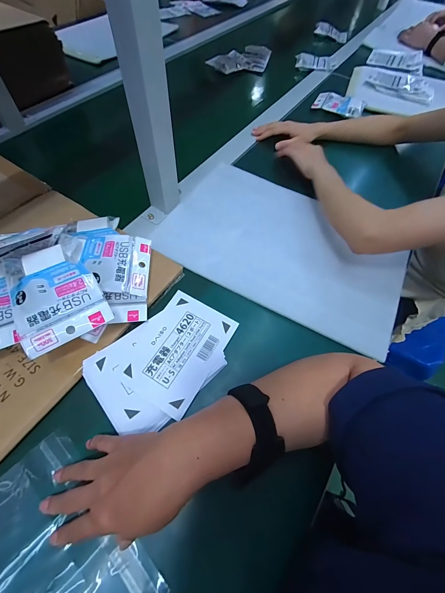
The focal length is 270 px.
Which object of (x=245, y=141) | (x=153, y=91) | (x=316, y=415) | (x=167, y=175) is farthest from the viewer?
(x=245, y=141)

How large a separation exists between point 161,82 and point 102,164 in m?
0.44

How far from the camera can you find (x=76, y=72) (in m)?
0.77

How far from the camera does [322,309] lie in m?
0.42

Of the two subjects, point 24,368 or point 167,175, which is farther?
point 167,175

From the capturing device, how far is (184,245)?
462 millimetres

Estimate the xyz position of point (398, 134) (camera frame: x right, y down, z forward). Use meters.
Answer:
(0.401, -0.370, 0.611)

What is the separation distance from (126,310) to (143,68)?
0.950 ft

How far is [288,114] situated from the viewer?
75.3 cm

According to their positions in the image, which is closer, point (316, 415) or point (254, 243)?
point (316, 415)

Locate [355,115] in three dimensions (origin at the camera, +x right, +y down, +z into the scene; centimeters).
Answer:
(35.5, -48.2, 71.4)

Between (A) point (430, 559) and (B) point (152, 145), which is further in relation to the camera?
(B) point (152, 145)

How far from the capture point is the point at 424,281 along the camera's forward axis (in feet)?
1.81

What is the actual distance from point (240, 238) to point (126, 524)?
1.335 ft

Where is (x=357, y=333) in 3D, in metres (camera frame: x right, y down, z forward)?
(0.196, 0.054, 0.390)

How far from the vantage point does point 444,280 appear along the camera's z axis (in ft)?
1.69

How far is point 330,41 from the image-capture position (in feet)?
3.54

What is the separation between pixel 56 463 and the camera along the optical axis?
0.30 m

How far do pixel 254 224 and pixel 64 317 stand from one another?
34.6 cm

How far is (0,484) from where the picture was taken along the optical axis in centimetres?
28.7

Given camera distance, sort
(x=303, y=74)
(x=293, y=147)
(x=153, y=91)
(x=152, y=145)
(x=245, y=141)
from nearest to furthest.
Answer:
(x=153, y=91)
(x=152, y=145)
(x=293, y=147)
(x=245, y=141)
(x=303, y=74)

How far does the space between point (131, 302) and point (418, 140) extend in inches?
28.41

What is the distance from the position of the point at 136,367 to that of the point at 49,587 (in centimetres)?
20.9
